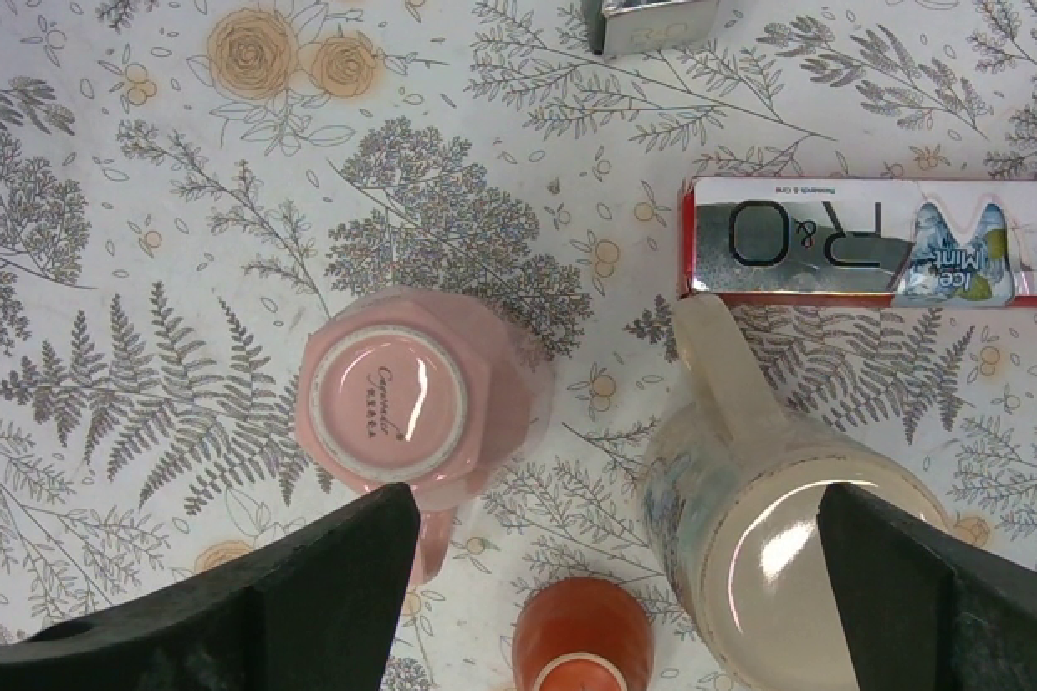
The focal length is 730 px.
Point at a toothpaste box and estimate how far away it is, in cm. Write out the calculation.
Pixel: (793, 241)
Edge pixels: (916, 306), (918, 182)
Size in pixels = sqrt((918 - 916)^2 + (306 - 182)^2) = 124 px
True size: about 4.9 cm
Distance = focal length * true size / size in pixels = 730 * 4.9 / 124 = 28.8 cm
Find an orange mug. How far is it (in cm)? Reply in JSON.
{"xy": [581, 648], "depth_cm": 28.2}
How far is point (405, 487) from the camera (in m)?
0.144
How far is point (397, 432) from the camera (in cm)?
21.9
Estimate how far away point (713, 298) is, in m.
0.276
